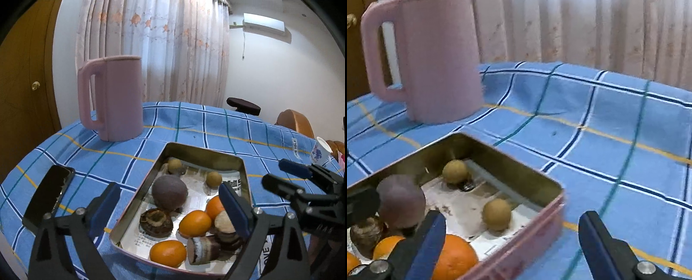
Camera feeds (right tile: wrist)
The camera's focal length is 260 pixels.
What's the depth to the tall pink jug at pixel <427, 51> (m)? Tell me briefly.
The tall pink jug at pixel <427, 51> lies at roughly 0.349 m from the camera.
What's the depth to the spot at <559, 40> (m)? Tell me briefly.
The spot at <559, 40> lies at roughly 1.129 m from the camera.
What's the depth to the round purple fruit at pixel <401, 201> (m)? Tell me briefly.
The round purple fruit at pixel <401, 201> lies at roughly 0.196 m from the camera.
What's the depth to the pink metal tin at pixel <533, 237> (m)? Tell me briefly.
The pink metal tin at pixel <533, 237> lies at roughly 0.172 m from the camera.
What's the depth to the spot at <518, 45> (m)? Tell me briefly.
The spot at <518, 45> lies at roughly 1.042 m from the camera.
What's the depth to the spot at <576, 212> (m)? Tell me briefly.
The spot at <576, 212> lies at roughly 0.230 m from the camera.
